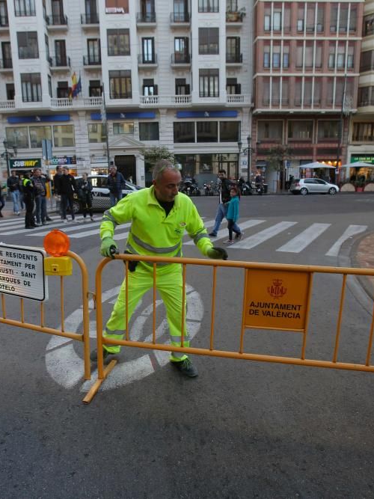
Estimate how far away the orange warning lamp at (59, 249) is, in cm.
299.6
